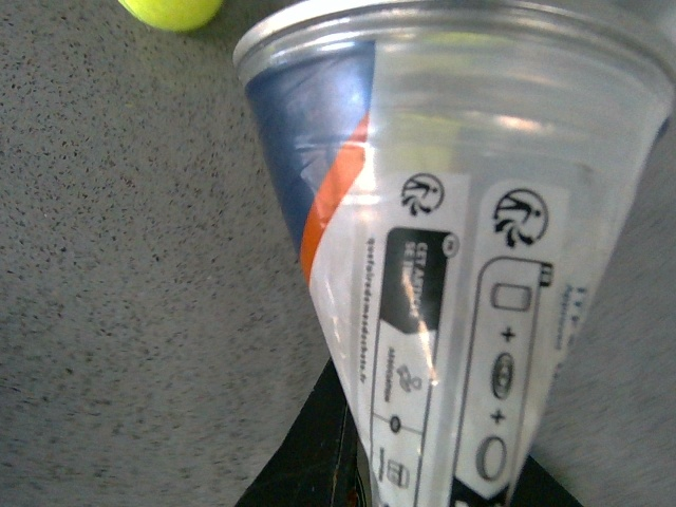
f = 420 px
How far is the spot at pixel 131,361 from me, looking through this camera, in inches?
Looks like 9.1in.
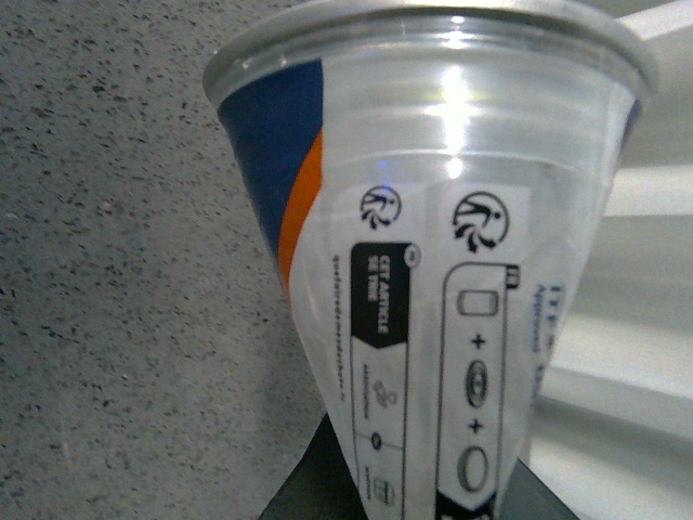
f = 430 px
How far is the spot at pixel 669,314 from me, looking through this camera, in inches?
Looks like 15.8in.
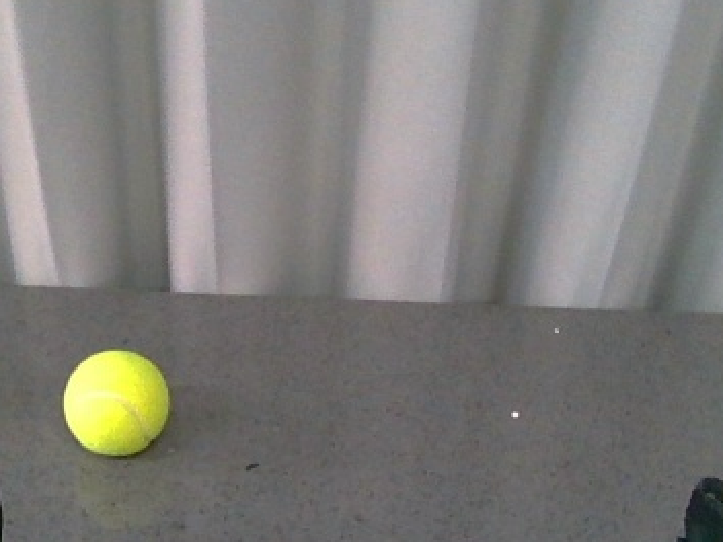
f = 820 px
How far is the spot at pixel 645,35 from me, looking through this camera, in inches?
Looks like 25.4in.
